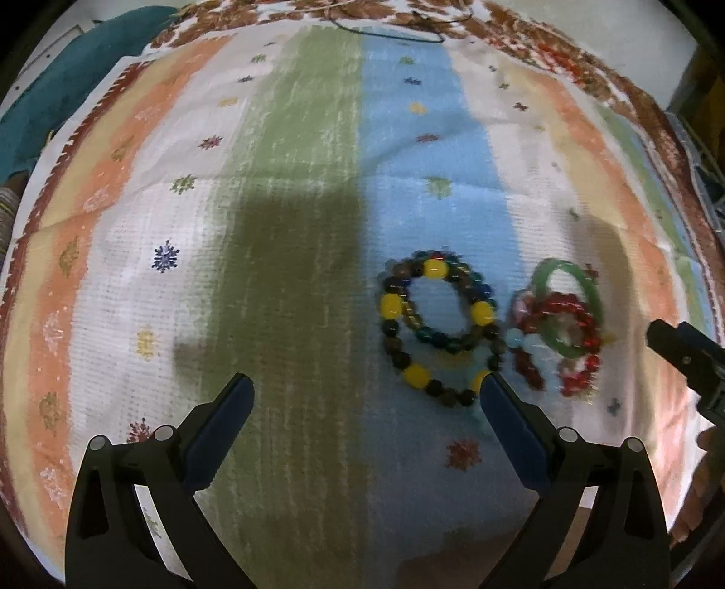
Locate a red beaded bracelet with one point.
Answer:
(593, 341)

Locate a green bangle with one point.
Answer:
(588, 286)

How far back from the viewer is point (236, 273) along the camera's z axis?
0.498ft

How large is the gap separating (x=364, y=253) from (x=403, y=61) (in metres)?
0.294

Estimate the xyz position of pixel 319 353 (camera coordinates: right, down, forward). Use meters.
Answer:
(-0.025, 0.029, 0.144)

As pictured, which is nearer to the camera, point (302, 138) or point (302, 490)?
point (302, 490)

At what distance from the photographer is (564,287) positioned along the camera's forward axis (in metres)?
0.173

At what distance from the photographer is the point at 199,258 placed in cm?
15.1

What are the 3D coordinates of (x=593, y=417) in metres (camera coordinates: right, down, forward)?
(0.168, 0.088, 0.142)

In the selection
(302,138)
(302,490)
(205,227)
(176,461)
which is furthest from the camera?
(302,138)

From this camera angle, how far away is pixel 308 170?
18.2 cm

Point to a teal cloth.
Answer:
(55, 91)

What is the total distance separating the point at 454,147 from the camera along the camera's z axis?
204 millimetres

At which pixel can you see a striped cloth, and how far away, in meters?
(308, 190), 0.176 meters

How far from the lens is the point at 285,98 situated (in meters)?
0.210

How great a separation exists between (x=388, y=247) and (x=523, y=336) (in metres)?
0.104

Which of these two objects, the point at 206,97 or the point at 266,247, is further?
the point at 206,97

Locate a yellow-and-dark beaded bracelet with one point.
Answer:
(438, 326)

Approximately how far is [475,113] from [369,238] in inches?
8.10

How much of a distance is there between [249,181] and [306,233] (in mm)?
64

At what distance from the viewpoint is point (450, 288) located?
0.540 feet

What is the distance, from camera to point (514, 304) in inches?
6.49
